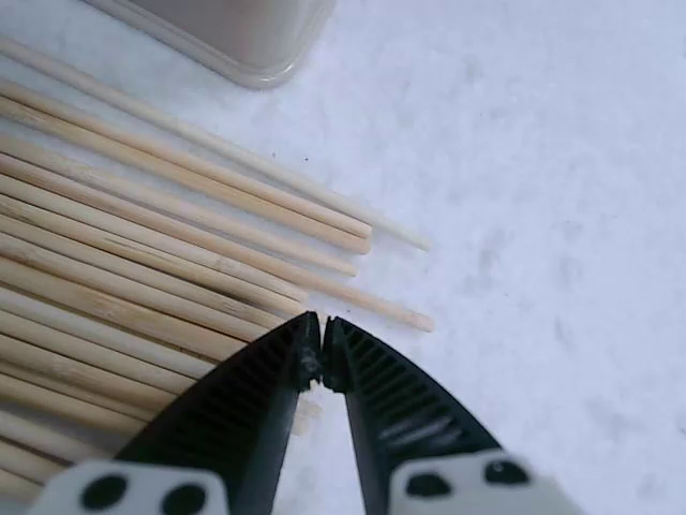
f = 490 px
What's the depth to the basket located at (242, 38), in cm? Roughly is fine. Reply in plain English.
From the viewpoint of this photo, the basket located at (242, 38) is 17 centimeters away.
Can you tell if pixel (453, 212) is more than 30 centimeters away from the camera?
No
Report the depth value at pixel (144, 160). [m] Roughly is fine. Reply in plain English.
The camera sees pixel (144, 160) at a depth of 0.17 meters.
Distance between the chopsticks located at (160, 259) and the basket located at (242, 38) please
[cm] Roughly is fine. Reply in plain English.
Measured in 3D, the distance from the chopsticks located at (160, 259) to the basket located at (242, 38) is 8 centimeters.
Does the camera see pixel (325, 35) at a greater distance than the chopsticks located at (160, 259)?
Yes
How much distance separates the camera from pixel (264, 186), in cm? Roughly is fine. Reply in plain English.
From the viewpoint of this photo, pixel (264, 186) is 17 centimeters away.
